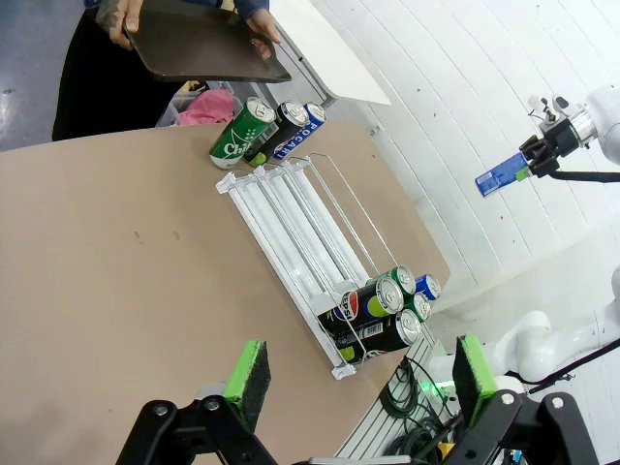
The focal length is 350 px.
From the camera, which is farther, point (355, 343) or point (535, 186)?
point (535, 186)

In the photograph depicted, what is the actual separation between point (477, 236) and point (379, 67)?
41.52 inches

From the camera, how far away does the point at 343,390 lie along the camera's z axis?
1.797ft

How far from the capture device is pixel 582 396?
1410mm

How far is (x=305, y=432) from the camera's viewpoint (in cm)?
46.1

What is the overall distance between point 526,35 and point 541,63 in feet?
0.501

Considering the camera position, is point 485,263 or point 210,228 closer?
point 210,228

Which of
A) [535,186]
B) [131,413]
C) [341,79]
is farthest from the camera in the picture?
[535,186]

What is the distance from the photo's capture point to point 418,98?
65.78 inches

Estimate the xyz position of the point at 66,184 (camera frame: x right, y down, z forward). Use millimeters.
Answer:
(-311, -67, 372)

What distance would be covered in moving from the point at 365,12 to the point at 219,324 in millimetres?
1858

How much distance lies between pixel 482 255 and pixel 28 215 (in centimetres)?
192.1

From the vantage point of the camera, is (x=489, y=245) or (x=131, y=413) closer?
(x=131, y=413)

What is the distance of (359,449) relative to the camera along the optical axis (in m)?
0.694

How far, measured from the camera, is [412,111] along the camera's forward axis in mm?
1716

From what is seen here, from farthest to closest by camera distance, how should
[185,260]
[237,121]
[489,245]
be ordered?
[489,245] → [237,121] → [185,260]

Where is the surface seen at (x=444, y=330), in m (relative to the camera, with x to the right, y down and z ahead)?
(0.841, 0.585, 2.038)

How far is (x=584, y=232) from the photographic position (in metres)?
1.380

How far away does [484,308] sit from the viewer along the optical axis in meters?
1.835

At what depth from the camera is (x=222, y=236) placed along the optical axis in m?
0.519

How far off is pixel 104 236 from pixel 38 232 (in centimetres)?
8.7

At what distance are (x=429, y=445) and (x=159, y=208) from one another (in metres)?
0.828

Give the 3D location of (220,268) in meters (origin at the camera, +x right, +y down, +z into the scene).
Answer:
(-0.128, 0.045, 0.493)
